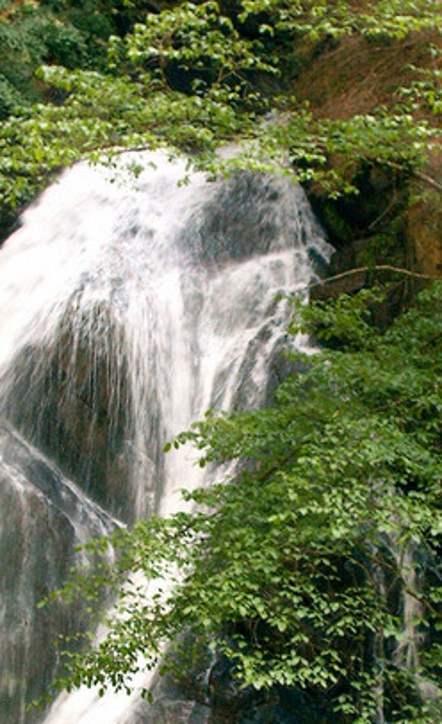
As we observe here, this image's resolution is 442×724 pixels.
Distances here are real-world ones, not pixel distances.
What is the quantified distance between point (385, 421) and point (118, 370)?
250 inches

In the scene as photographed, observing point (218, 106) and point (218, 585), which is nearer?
point (218, 585)

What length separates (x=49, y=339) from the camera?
12299mm

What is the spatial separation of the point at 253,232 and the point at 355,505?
27.5ft

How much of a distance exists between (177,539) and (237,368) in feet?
18.4

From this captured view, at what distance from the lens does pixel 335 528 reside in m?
5.39

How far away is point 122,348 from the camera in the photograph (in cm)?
1216

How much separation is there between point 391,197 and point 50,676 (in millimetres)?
6572

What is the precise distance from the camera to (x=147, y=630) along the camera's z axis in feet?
19.5

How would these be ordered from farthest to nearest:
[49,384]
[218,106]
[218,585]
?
[49,384]
[218,106]
[218,585]

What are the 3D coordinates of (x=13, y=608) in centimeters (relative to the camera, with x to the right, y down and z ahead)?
(-191, 227, 998)

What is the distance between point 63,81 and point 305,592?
3271 mm

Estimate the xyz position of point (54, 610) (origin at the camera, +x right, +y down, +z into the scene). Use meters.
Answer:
(-1.53, 2.29, 10.01)

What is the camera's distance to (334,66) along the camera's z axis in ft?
50.2

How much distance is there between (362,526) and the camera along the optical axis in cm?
587

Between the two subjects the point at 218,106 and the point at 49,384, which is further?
the point at 49,384

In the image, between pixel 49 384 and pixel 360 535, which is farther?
pixel 49 384

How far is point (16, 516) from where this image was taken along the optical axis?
419 inches

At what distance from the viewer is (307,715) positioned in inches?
335

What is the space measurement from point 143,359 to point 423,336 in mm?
5304

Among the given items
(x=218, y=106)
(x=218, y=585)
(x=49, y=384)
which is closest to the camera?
(x=218, y=585)

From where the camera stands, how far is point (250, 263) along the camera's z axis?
13.2 m

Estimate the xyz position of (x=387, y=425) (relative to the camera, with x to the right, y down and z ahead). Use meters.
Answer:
(0.85, 0.34, 5.89)
